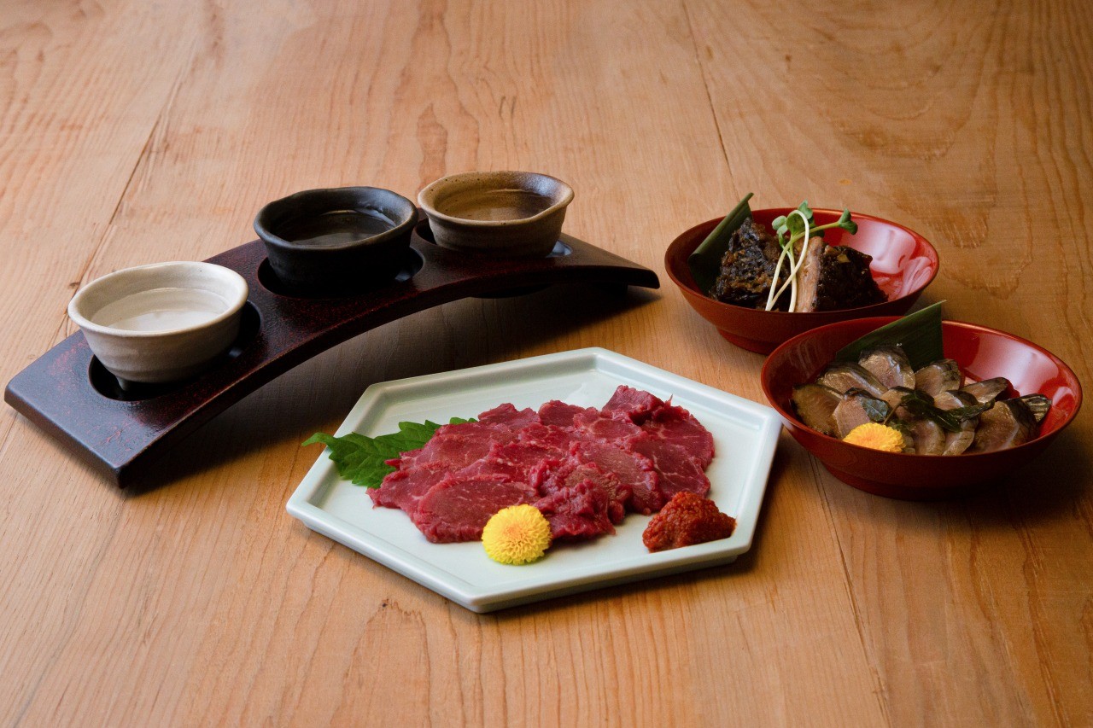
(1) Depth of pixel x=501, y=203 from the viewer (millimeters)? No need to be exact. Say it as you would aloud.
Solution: Seven hundred fifty-one millimetres
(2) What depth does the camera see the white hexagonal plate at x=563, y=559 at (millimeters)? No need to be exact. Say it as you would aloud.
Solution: Five hundred seventy millimetres
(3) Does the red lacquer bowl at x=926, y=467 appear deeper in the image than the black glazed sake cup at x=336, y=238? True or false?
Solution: False
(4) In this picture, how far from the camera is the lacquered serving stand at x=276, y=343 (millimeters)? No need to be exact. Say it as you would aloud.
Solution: Six hundred forty-four millimetres
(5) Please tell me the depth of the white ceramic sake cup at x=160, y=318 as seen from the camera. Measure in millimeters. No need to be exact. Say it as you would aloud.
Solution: Six hundred forty-three millimetres
